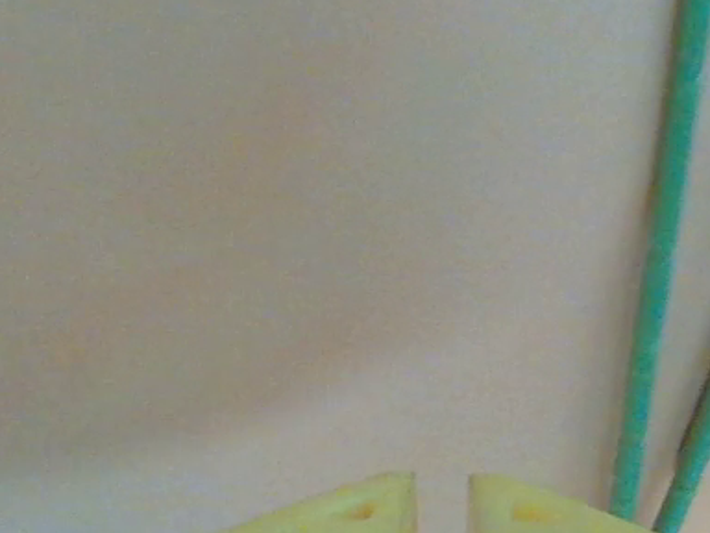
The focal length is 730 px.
**Question:** Ranking the point at [346, 97] and the point at [439, 506] by distance from the camera, which comes out farther?
**Answer:** The point at [439, 506].

**Question:** How much distance lies between the point at [8, 184] and the point at [437, 160], point to point? Answer in meters. Round it.
**Answer:** About 0.05 metres.

**Question:** Between the point at [450, 308] and the point at [8, 184], which is at greater depth?
**Answer:** The point at [450, 308].

